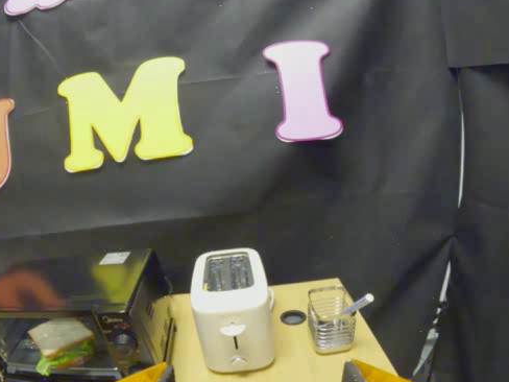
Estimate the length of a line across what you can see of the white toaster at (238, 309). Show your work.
Physical span ≈ 12.0 cm
Edge pixels: (194, 314), (273, 306)
Apparent span = √((273 − 194)² + (314 − 306)²) = 79 px
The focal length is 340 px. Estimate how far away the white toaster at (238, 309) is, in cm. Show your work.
Distance = focal length × physical span ÷ apparent span = 340 × 12.0 ÷ 79 = 51.6 cm
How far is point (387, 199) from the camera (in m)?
0.846
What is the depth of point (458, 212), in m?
0.848
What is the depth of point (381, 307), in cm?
94.9
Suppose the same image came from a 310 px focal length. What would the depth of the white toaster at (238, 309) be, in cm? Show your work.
Distance = focal length × physical span ÷ apparent span = 310 × 12.0 ÷ 79 = 47.1 cm
